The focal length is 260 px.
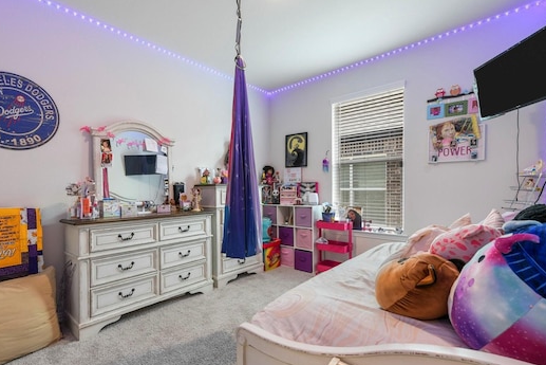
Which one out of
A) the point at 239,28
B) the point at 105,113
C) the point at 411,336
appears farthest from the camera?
the point at 105,113

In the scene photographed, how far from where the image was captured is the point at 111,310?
1.98 meters

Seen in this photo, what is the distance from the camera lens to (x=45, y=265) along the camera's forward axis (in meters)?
1.99

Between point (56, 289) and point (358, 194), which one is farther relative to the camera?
point (358, 194)

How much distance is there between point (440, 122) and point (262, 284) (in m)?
2.60

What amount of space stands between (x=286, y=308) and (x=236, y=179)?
98cm

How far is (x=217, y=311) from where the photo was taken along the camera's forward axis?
233 centimetres

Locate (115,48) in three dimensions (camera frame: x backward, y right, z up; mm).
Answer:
(-2505, -1568, 1323)

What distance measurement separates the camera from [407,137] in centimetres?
316

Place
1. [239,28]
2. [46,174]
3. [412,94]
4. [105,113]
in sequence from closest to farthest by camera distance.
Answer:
[239,28] < [46,174] < [105,113] < [412,94]

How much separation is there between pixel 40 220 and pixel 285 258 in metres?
2.82

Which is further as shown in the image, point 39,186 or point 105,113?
point 105,113

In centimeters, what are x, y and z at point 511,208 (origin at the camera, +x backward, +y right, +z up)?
(-261, 213, -25)

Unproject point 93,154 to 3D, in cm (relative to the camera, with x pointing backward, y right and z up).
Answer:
(-233, -170, 26)

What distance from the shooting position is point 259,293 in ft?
9.06

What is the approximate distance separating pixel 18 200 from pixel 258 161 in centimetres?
292

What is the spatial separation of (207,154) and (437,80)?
269 cm

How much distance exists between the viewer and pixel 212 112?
343 cm

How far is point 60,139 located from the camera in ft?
7.00

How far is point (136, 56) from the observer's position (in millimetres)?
2667

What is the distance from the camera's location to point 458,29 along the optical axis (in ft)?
9.34

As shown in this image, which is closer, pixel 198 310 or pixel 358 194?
pixel 198 310

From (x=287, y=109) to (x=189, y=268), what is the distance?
2.72m
